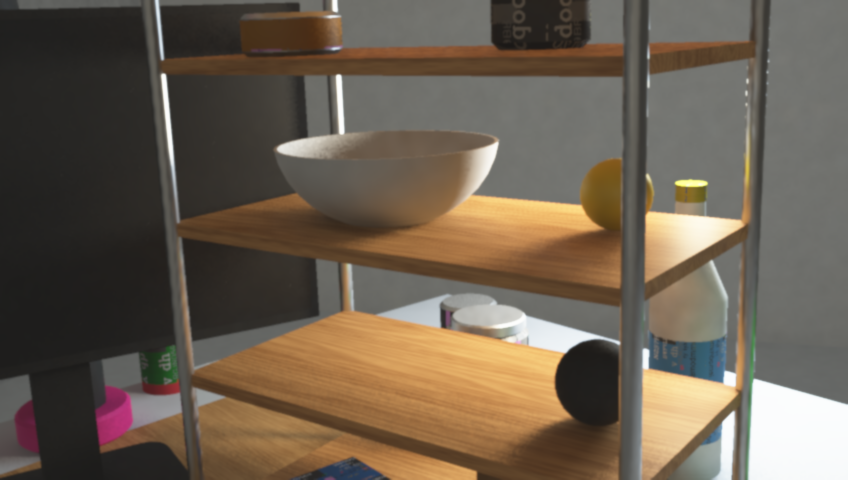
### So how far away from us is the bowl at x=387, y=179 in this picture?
73.3 centimeters

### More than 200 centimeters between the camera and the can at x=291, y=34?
No

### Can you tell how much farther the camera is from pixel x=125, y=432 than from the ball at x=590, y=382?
42.9 centimeters

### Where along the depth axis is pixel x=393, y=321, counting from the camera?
100.6 centimeters

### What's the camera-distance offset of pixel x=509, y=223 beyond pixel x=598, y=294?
18.8 centimeters

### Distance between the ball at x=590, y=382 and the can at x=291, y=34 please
36.1 centimeters

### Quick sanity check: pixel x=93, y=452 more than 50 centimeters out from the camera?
Yes

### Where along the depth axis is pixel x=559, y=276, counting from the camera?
62.4 centimeters

